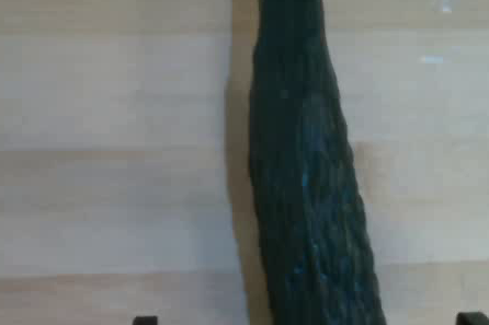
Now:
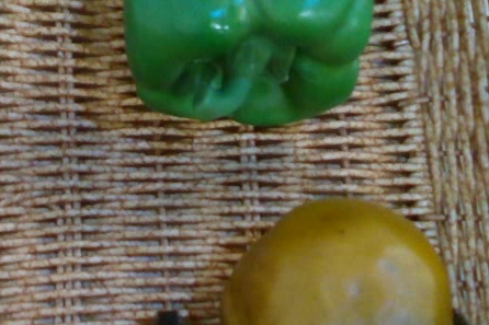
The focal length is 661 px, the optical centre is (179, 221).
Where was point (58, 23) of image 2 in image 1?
out of view
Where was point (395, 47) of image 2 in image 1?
out of view
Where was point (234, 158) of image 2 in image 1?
out of view
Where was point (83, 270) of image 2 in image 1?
out of view
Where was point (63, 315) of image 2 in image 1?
out of view
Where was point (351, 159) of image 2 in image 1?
out of view
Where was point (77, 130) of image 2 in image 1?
out of view
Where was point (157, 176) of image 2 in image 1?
out of view
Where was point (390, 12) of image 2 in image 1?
out of view
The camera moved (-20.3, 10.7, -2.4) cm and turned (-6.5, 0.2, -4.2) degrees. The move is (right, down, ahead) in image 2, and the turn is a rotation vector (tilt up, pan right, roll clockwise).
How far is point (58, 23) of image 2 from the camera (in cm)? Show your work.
In image 1: out of view, so can't triangulate
Depth: about 22.5 cm
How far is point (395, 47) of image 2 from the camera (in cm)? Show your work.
In image 1: out of view, so can't triangulate
Depth: about 23.3 cm
